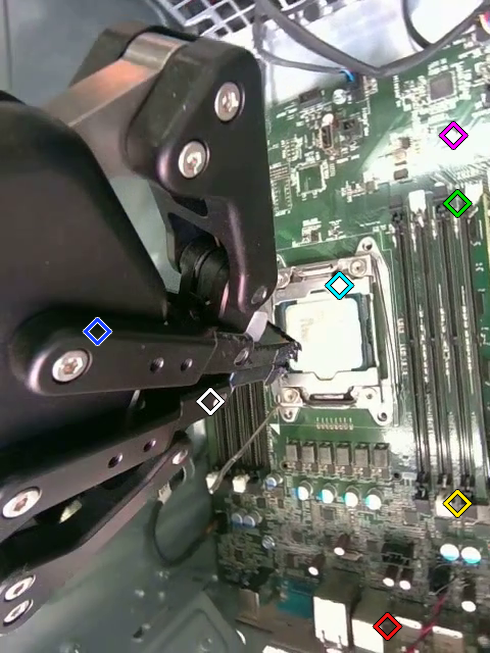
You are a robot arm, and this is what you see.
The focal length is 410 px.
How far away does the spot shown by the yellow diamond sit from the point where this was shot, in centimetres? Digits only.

19.0

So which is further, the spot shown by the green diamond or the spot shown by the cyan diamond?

spot shown by the cyan diamond

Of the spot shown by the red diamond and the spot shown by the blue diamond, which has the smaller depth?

spot shown by the blue diamond

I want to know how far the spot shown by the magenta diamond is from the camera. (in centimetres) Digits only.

20.1

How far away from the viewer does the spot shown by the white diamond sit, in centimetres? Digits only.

12.1

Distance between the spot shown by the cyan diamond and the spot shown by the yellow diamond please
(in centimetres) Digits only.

12.2

